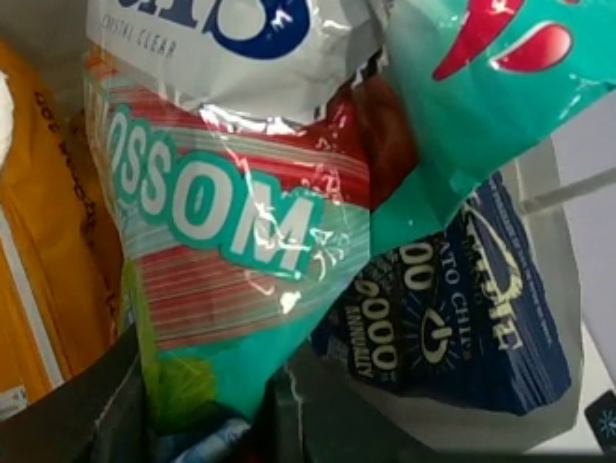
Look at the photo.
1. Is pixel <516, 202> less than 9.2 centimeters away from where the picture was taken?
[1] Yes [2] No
[2] No
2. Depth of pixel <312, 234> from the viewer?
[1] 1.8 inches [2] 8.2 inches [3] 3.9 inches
[3] 3.9 inches
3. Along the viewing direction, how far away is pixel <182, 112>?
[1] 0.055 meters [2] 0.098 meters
[2] 0.098 meters
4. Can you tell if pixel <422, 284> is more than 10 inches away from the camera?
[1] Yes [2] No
[2] No
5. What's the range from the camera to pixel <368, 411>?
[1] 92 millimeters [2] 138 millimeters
[1] 92 millimeters
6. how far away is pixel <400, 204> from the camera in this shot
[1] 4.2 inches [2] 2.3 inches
[1] 4.2 inches
